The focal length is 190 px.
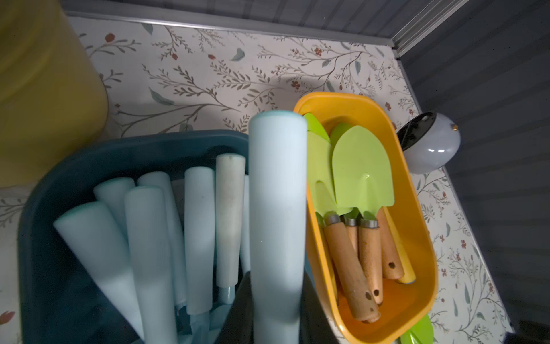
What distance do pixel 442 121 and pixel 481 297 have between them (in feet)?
1.117

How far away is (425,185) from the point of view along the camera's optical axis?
1.224 ft

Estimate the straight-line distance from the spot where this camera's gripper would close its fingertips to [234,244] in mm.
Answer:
73

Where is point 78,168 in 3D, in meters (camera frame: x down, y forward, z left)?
(-0.002, 0.123, 0.125)

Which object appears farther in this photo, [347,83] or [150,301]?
[347,83]

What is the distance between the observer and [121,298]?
4.95 inches

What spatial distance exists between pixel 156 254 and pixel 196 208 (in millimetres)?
38

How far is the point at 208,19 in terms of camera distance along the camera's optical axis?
0.271m

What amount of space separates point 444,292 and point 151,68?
527mm

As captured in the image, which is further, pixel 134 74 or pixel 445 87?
pixel 445 87

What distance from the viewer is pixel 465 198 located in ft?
1.525

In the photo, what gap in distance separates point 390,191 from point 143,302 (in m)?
0.252

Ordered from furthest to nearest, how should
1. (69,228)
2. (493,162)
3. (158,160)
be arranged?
(493,162) → (158,160) → (69,228)

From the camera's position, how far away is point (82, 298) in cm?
12.5

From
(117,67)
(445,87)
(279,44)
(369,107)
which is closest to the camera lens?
(117,67)

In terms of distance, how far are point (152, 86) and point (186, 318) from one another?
0.210m

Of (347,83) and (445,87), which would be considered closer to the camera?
(347,83)

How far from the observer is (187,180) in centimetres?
15.8

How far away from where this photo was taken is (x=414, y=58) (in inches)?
19.42

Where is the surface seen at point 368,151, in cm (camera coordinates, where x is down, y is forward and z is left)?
(-2.4, 23.5, -11.5)

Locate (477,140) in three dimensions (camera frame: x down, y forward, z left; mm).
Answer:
(-65, 425, -450)

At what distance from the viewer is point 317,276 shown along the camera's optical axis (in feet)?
0.581

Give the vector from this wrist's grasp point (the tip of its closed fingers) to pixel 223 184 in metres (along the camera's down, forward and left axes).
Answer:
(-0.040, 0.065, 0.043)

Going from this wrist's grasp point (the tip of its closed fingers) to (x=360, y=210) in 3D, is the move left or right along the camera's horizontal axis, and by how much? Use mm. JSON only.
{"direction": "right", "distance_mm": 97}

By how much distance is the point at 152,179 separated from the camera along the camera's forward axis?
0.156m

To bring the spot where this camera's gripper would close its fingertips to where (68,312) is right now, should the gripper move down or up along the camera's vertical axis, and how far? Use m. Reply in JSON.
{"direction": "down", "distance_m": 0.026}

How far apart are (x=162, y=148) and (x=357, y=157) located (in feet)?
0.665
